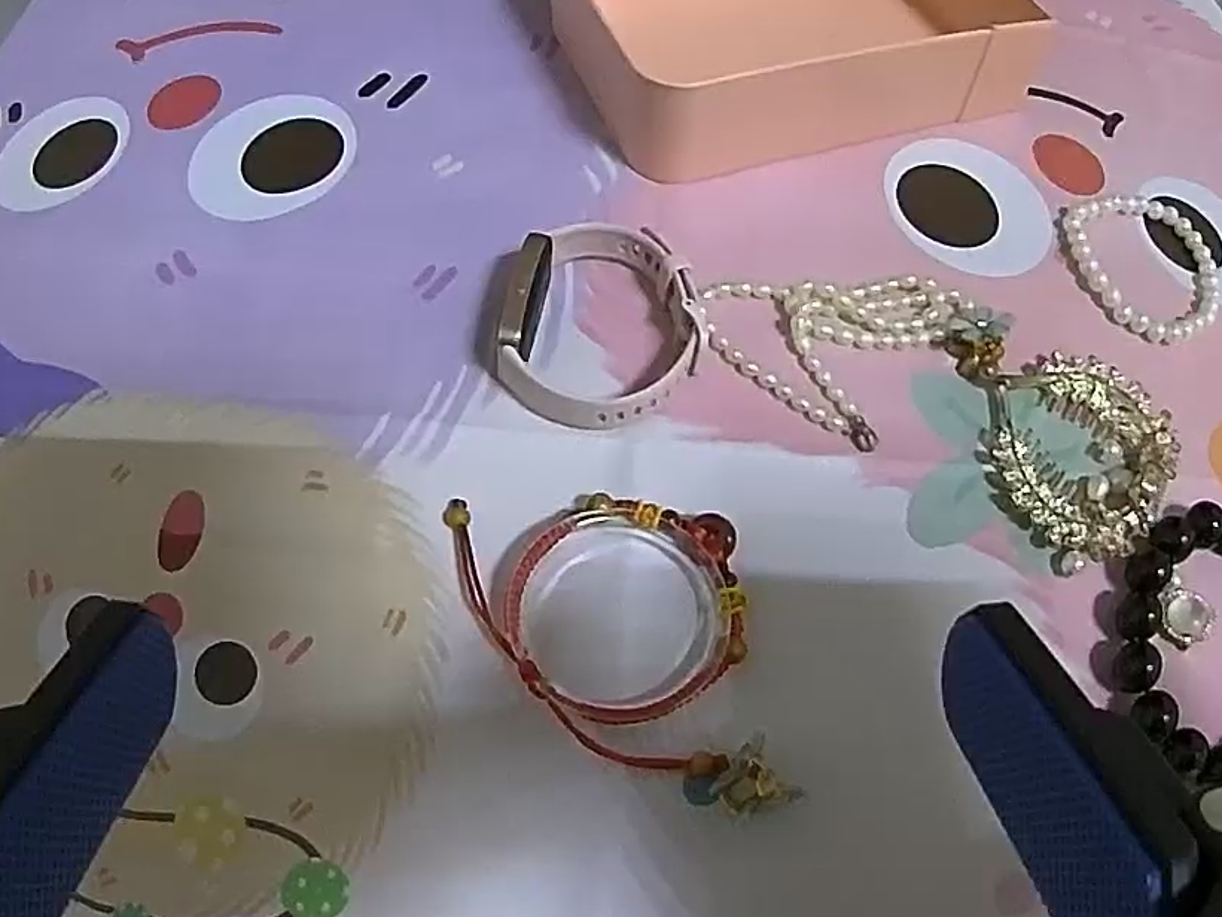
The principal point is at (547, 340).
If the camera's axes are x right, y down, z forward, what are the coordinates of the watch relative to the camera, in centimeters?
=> (-0.2, -3.1, 28.6)
